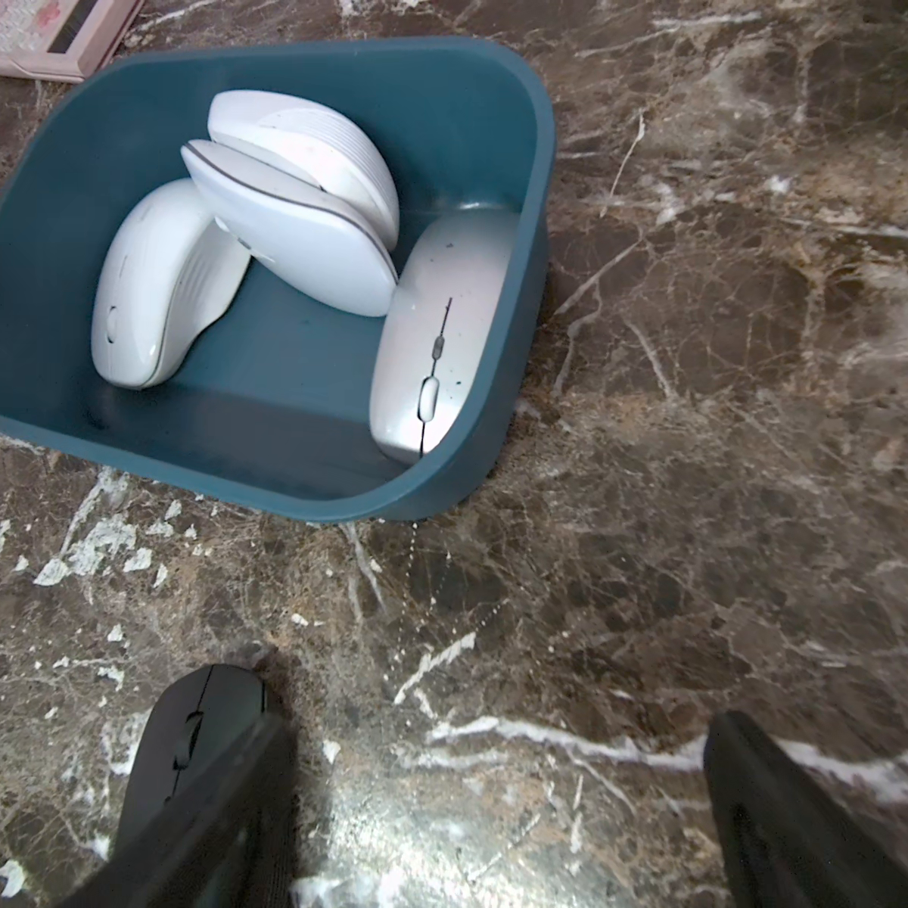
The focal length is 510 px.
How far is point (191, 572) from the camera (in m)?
0.227
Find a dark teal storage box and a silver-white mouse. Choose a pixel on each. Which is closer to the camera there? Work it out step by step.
Dark teal storage box: at (252, 430), depth ≈ 23.7 cm
Silver-white mouse: at (449, 288), depth ≈ 19.8 cm
Compare the depths: 19.8 < 23.7
Closer: silver-white mouse
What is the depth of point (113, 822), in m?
0.204
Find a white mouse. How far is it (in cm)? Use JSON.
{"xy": [172, 275], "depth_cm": 23.6}
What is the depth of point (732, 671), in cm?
16.6
